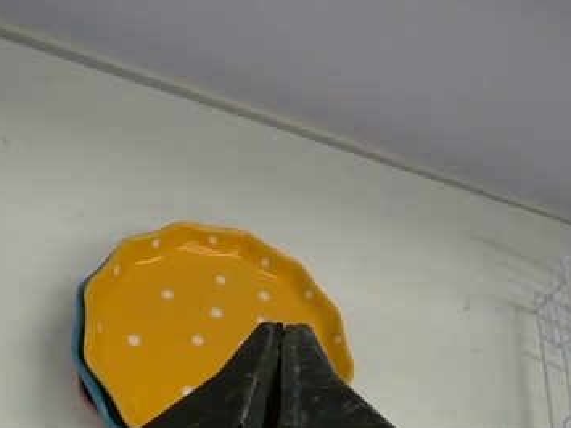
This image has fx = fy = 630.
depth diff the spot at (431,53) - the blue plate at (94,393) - 0.330 m
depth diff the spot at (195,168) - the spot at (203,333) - 0.177 m
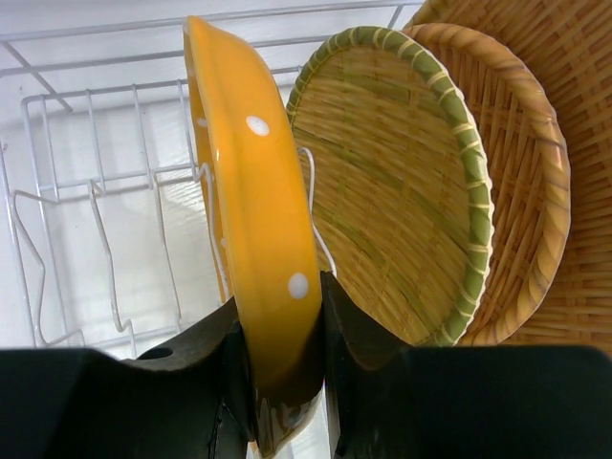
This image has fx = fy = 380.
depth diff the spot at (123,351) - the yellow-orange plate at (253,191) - 0.175 m
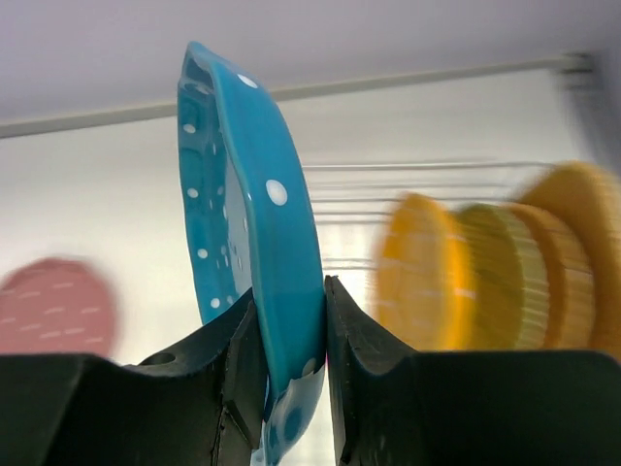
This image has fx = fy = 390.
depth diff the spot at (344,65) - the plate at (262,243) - 0.465 m
